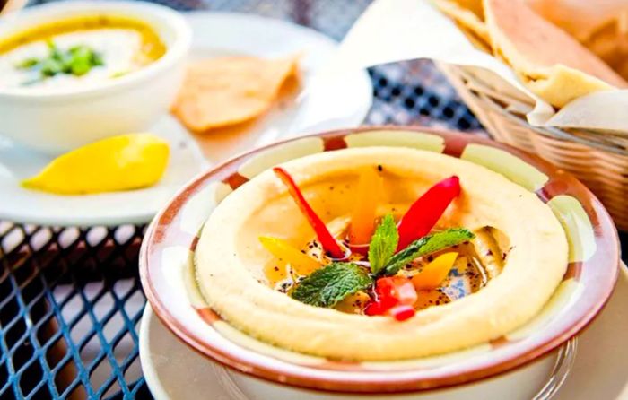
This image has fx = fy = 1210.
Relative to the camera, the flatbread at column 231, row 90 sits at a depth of 0.645 m.
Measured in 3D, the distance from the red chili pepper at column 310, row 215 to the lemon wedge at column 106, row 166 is 0.152 m.
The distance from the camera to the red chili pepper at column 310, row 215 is 0.444 m.
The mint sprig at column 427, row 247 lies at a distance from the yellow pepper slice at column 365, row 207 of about 0.041 m.
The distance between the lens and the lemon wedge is 0.561 m.
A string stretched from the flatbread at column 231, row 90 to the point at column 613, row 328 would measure 0.287 m.
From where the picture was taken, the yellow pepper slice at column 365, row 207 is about 0.453 m away.
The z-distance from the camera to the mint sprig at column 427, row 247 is 0.420 m.
